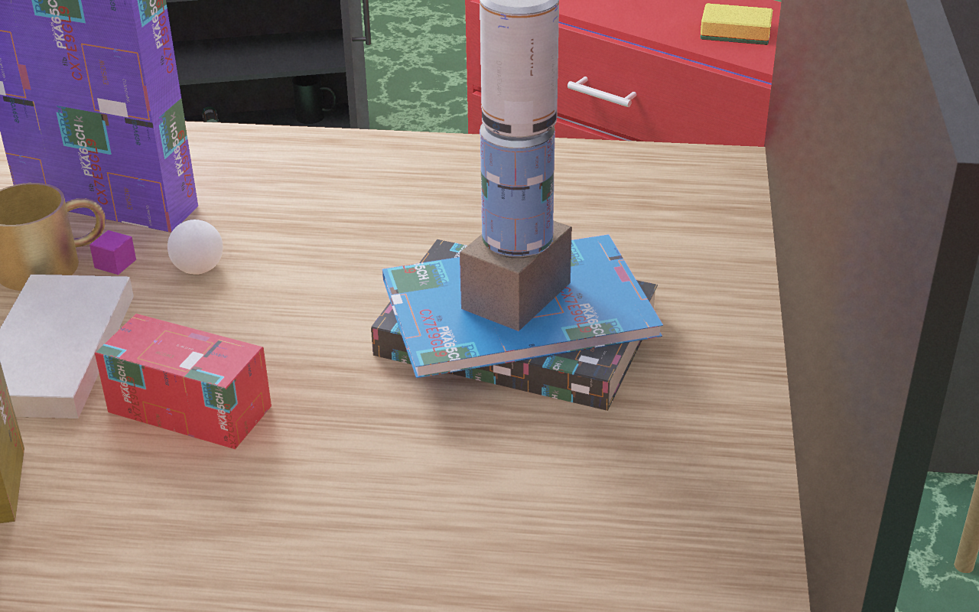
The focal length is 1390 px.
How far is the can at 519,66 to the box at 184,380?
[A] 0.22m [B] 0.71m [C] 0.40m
C
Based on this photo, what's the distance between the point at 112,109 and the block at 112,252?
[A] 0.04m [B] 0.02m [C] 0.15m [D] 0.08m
C
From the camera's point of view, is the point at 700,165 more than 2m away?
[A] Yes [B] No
B
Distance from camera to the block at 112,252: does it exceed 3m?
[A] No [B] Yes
A
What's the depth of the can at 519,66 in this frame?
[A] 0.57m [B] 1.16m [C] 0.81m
B
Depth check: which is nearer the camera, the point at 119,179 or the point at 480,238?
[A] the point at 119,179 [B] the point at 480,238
B
